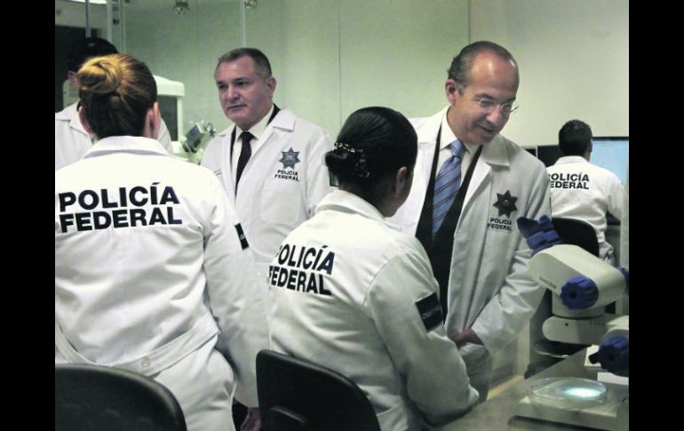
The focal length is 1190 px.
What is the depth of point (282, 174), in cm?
340.5
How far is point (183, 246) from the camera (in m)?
2.828
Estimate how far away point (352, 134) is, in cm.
269.8
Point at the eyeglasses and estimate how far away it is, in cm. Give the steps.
Position in the image: (494, 105)
Edges: (473, 100), (517, 109)
Apparent span = sqrt((517 - 473)**2 + (109 - 100)**2) = 45 px
Real span ~ 10.5 cm
Depth = focal length * real span / apparent span = 1190 * 10.5 / 45 = 277.7 cm
